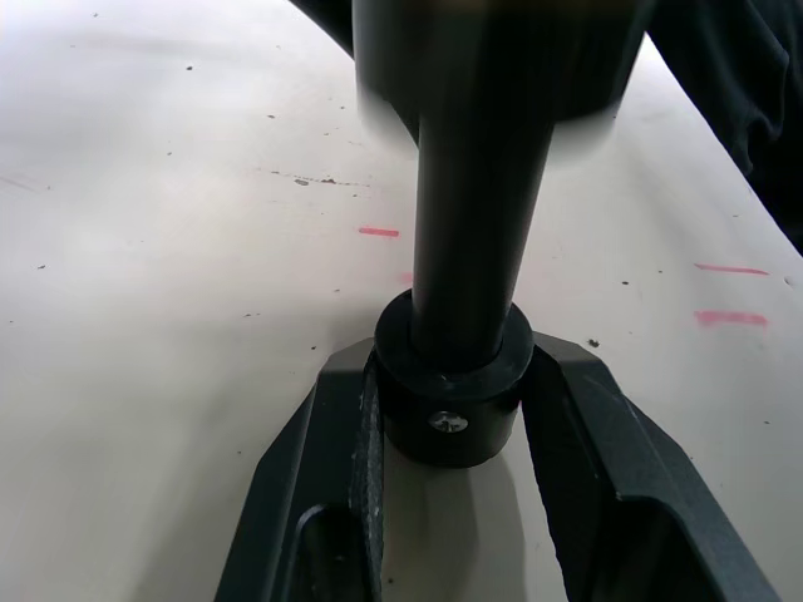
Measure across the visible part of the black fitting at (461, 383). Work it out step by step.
Real size ≈ 2.3 cm
Endpoints: (378, 372), (517, 391)
Apparent size = sqrt((517 - 378)^2 + (391 - 372)^2) = 140 px
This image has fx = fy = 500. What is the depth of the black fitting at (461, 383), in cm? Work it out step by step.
Depth = focal length * real size / apparent size = 500 * 2.3 / 140 = 8.2 cm
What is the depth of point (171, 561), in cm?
8.0
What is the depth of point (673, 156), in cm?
18.2
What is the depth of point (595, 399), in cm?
6.9
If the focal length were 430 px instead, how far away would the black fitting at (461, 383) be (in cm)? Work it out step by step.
Depth = focal length * real size / apparent size = 430 * 2.3 / 140 = 7.1 cm
